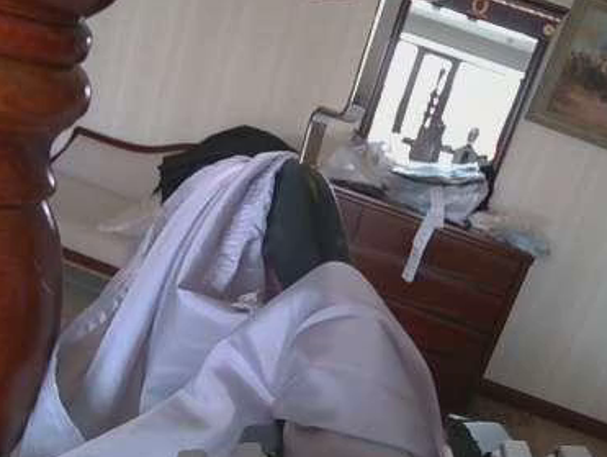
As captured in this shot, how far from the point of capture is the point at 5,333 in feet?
0.819

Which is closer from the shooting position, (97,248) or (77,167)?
(97,248)

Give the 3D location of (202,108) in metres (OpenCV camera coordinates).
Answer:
(-0.516, -0.606, 3.417)

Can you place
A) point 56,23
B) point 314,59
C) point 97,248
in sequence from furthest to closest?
1. point 314,59
2. point 97,248
3. point 56,23

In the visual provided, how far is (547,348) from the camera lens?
10.709 feet

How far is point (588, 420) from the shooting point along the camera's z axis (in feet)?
10.716

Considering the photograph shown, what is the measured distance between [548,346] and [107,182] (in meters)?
2.464

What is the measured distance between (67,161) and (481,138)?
2.125 meters

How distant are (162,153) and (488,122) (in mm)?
1655

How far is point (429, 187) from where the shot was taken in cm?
281.6

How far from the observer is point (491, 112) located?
308.6cm

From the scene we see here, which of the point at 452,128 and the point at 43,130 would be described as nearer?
the point at 43,130

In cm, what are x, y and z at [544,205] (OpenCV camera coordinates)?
(119.1, -11.2, 314.5)

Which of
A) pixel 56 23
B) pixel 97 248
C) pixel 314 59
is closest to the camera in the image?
pixel 56 23

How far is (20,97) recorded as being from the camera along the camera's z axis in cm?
23.3

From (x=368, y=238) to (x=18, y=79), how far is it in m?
2.659

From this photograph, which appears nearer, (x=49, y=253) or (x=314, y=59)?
(x=49, y=253)

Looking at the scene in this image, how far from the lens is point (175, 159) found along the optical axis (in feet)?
9.269

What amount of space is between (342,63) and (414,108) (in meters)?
0.419

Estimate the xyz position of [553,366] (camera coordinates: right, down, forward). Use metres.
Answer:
(1.322, 0.724, 3.275)

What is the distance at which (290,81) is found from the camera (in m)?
3.295

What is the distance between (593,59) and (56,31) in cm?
316.6

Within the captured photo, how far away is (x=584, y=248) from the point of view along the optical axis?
10.293ft
